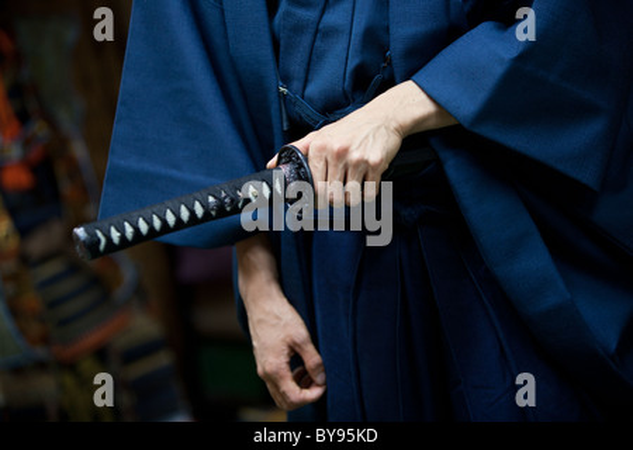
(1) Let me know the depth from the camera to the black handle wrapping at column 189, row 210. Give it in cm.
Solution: ~95.3 centimetres
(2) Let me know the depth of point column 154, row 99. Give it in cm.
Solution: ~113.3 centimetres
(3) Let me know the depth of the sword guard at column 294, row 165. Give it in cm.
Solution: ~98.9 centimetres
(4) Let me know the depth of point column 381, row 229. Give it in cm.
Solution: ~109.4 centimetres
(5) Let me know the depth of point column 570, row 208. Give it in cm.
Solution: ~105.4 centimetres
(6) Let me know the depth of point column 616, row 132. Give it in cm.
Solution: ~103.7 centimetres
